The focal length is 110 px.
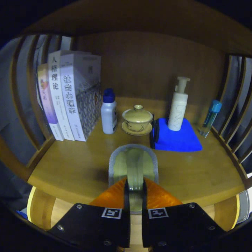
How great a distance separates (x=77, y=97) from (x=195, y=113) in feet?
1.32

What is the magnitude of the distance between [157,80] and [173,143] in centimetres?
22.7

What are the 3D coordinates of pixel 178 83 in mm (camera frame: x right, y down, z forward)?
(143, -138, 276)

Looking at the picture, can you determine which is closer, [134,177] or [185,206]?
[185,206]

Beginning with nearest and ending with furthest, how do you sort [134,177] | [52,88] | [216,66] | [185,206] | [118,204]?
1. [185,206]
2. [118,204]
3. [134,177]
4. [52,88]
5. [216,66]

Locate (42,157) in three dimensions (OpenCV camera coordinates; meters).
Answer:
(-0.215, 0.088, 0.223)

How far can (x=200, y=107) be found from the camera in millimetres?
364

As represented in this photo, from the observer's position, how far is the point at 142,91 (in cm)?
36.0

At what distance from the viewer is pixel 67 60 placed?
6.37 inches

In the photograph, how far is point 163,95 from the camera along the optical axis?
0.36 m

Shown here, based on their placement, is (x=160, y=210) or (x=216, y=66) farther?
(x=216, y=66)

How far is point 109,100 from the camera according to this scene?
263 mm

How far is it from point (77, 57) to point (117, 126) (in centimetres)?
25.1

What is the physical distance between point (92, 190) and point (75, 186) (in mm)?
35

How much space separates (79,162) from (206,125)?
38.9cm

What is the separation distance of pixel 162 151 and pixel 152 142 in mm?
37

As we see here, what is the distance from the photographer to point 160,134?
11.89 inches

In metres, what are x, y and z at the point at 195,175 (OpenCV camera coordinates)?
(0.149, 0.122, 0.194)

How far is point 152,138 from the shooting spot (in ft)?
0.96

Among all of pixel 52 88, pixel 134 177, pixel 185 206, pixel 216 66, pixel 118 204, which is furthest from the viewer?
pixel 216 66

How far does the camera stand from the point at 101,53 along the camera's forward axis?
0.29 meters

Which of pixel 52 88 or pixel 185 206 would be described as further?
pixel 52 88

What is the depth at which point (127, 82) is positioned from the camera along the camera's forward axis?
1.140 feet
